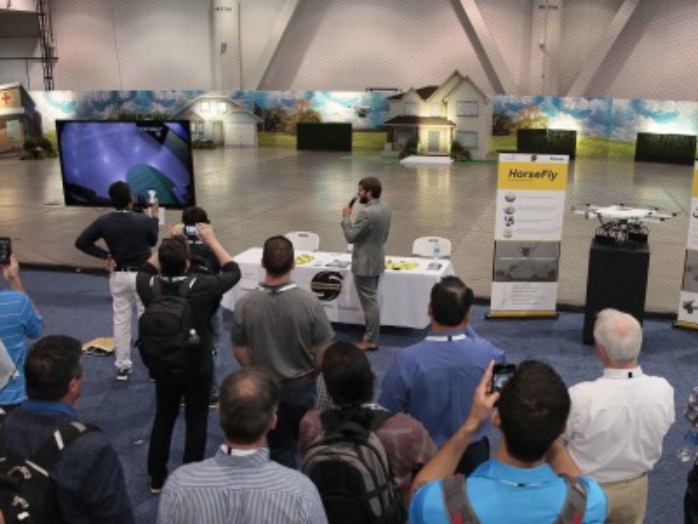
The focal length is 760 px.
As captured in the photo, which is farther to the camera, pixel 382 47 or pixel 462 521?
pixel 382 47

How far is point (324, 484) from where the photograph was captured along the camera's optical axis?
108 inches

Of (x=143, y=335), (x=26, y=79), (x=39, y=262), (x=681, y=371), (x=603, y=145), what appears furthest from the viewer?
(x=26, y=79)

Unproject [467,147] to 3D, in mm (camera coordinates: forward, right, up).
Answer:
(26673, 4179, 4039)

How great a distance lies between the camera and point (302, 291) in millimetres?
4636

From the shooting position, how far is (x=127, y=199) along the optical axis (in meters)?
7.71

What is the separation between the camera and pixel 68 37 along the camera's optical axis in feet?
107

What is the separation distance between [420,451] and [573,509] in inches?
35.0

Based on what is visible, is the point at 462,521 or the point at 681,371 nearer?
the point at 462,521

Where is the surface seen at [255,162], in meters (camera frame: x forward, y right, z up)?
(24.93, -2.98, 3.17)

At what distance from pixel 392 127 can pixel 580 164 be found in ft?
23.0

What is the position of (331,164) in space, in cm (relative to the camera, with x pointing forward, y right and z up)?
(2481, -53, 313)

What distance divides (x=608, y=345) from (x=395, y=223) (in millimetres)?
11378

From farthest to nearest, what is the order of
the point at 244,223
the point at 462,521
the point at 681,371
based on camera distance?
the point at 244,223 → the point at 681,371 → the point at 462,521

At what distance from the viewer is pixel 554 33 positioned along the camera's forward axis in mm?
26525

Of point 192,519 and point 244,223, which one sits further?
point 244,223

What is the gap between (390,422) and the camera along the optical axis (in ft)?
9.87

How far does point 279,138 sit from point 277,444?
85.2 feet

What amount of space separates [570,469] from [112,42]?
32.9 m

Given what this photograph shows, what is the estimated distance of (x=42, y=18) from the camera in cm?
3214

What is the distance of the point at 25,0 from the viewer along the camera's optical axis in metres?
31.0

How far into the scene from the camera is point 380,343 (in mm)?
8395

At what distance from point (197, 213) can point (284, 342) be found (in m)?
2.17
